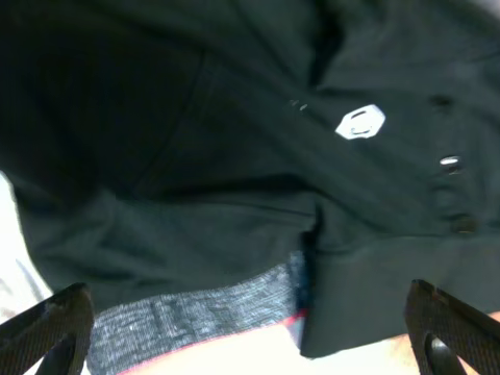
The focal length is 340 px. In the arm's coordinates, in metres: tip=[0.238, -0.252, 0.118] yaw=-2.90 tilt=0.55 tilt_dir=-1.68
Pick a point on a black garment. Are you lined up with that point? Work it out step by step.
Black garment: at (152, 110)
Where the gripper would land: (213, 267)
Offset right in the picture ≈ -0.032 m
Offset up in the picture ≈ 0.078 m
Picture right, in the arm's axes = (cos(yaw), sin(yaw)) = (cos(-2.90), sin(-2.90)) = (-0.971, -0.239)
Picture up, in the arm's axes = (-sin(yaw), cos(yaw)) = (0.239, -0.971)
Move = offset right * picture right + offset up * picture up = -0.032 * (-0.971, -0.239) + 0.078 * (0.239, -0.971) = (0.050, -0.068) m
New position = tip + move = (0.238, -0.252) + (0.050, -0.068) = (0.288, -0.320) m
Length of the move = sqrt(0.050^2 + (-0.068)^2) = 0.084 m
Lined up (within 0.02 m)? 0.084 >= 0.02, so no
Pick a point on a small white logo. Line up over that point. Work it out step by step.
Small white logo: at (364, 121)
Where the gripper would land: (213, 267)
Offset right in the picture ≈ 0.082 m
Offset up in the picture ≈ 0.080 m
Picture right, in the arm's axes = (cos(yaw), sin(yaw)) = (cos(-2.90), sin(-2.90)) = (-0.971, -0.239)
Picture up, in the arm's axes = (-sin(yaw), cos(yaw)) = (0.239, -0.971)
Move = offset right * picture right + offset up * picture up = 0.082 * (-0.971, -0.239) + 0.080 * (0.239, -0.971) = (-0.061, -0.097) m
New position = tip + move = (0.238, -0.252) + (-0.061, -0.097) = (0.177, -0.349) m
Length of the move = sqrt((-0.061)^2 + (-0.097)^2) = 0.115 m
Lined up to begin with (within 0.02 m)? 0.115 >= 0.02, so no
